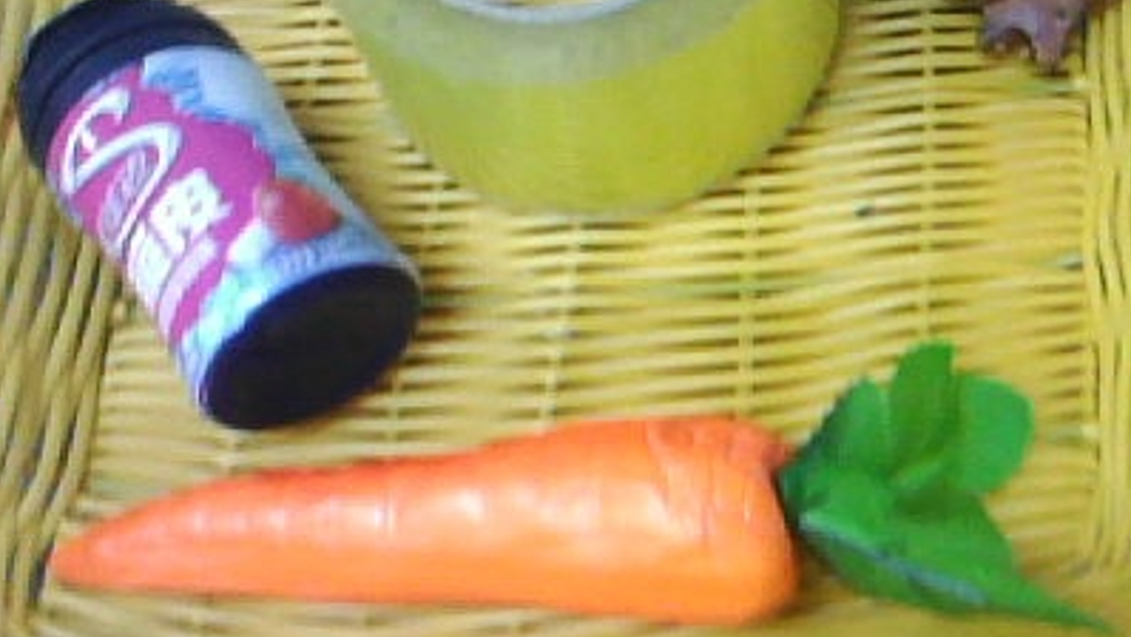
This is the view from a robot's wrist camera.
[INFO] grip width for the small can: 4.3 cm
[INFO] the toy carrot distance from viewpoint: 25.3 cm
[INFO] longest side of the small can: 9.2 cm
